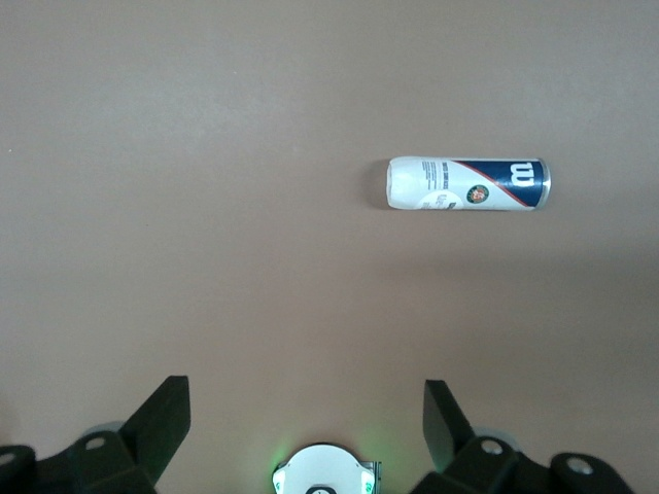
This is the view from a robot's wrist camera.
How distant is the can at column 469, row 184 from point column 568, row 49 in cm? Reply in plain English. About 24.9 centimetres.
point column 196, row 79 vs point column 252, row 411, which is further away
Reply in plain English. It would be point column 252, row 411.
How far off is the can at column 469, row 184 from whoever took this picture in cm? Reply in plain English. The camera is 54.0 centimetres from the can at column 469, row 184.
